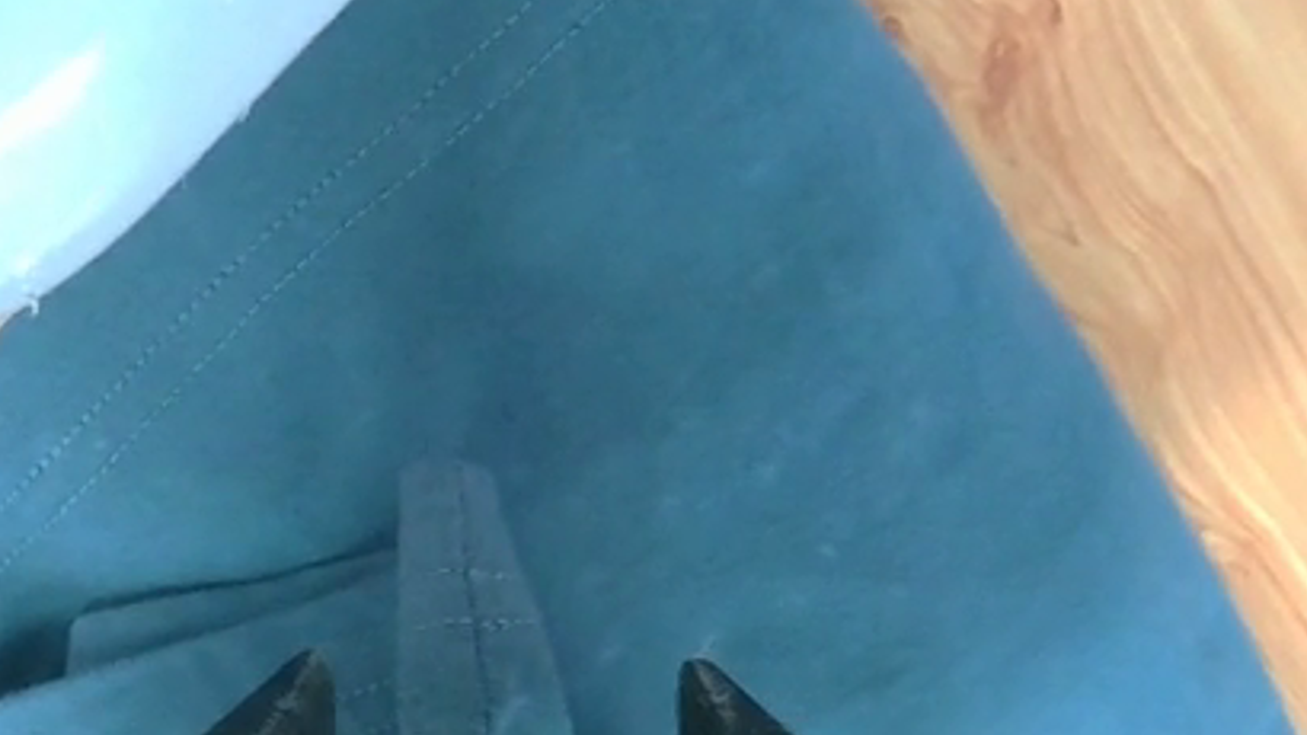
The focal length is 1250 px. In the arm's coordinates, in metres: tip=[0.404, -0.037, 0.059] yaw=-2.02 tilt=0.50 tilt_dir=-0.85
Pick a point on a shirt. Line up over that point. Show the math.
Shirt: at (810, 359)
Where the gripper would land: (492, 676)
Gap right in the image ≈ 0.053 m
Gap up in the image ≈ 0.029 m
Image right, in the arm's axes = (cos(yaw), sin(yaw)) = (cos(-2.02), sin(-2.02)) = (-0.434, -0.901)
Image up, in the arm's axes = (-sin(yaw), cos(yaw)) = (0.901, -0.434)
Move = gap right · image right + gap up · image up = 0.053 · (-0.434, -0.901) + 0.029 · (0.901, -0.434) = (0.003, -0.060) m
Target = tip + move = (0.404, -0.037) + (0.003, -0.060) = (0.407, -0.097) m
Distance to move = √(0.003² + (-0.060)²) = 0.060 m
Lined up already (within 0.02 m)? 0.060 ≥ 0.02, so no
